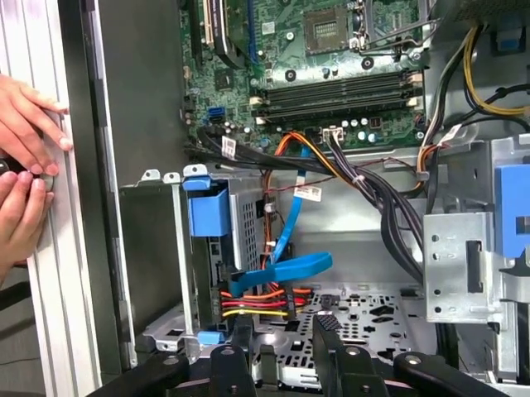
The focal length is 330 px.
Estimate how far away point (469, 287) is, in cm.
17.6
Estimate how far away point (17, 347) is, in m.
1.31
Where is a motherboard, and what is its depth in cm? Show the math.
Pixel: (317, 68)
Edge pixels: (184, 76), (422, 76)
Span in the image = 422 - 184 = 238 px
True span ≈ 24.3 cm
Distance = focal length * true span / span in the image = 330 * 24.3 / 238 = 33.7 cm
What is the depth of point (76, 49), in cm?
21.6
